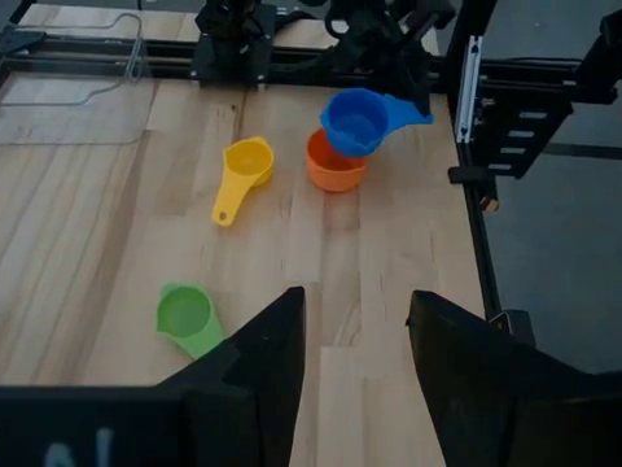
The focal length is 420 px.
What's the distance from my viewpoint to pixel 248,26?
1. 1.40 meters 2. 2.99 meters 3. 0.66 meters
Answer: 3. 0.66 meters
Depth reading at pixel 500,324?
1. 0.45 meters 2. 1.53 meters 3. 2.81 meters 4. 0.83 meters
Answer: 1. 0.45 meters
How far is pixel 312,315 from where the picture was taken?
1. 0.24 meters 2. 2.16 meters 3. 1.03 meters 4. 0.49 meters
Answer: 4. 0.49 meters
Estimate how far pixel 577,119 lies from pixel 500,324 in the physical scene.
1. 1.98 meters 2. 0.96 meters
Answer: 1. 1.98 meters
